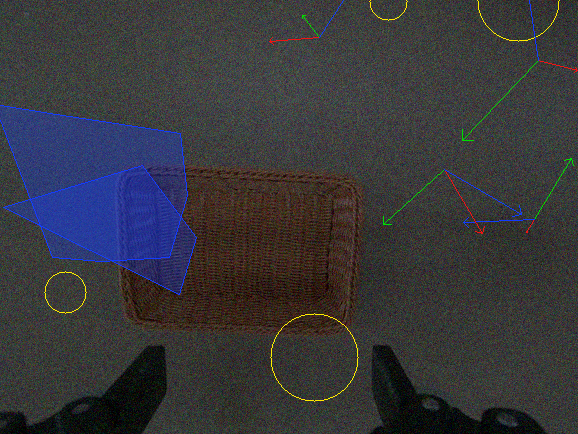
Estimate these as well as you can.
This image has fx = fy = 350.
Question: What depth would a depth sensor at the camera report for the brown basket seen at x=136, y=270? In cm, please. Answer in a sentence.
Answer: In camera coordinates, the brown basket seen at x=136, y=270 has a depth of 50.9cm.

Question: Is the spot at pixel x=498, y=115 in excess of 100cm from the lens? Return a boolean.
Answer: False

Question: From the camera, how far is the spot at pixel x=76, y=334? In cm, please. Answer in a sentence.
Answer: The z-distance from the camera to the spot at pixel x=76, y=334 is 56.2cm.

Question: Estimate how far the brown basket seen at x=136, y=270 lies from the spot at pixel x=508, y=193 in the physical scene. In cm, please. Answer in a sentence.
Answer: The brown basket seen at x=136, y=270 lies at a distance from the spot at pixel x=508, y=193 of about 57.8cm.

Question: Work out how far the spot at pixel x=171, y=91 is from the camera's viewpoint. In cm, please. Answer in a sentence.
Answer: The estimated depth of the spot at pixel x=171, y=91 from the camera is 50.4cm.

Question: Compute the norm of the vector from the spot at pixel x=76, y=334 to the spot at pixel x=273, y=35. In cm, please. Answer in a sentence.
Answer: The Euclidean distance from the spot at pixel x=76, y=334 to the spot at pixel x=273, y=35 measures 55.6cm.

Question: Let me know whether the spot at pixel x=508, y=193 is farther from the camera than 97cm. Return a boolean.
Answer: False

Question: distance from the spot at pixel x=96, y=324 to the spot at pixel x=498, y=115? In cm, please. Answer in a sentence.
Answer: The straight-line distance between the spot at pixel x=96, y=324 and the spot at pixel x=498, y=115 is 70.8cm.

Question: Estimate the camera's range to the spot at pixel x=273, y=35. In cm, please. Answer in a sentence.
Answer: In this image, the depth of the spot at pixel x=273, y=35 is roughly 49.4cm.

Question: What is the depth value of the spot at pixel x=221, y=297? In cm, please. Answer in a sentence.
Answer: The depth of the spot at pixel x=221, y=297 is 55.9cm.

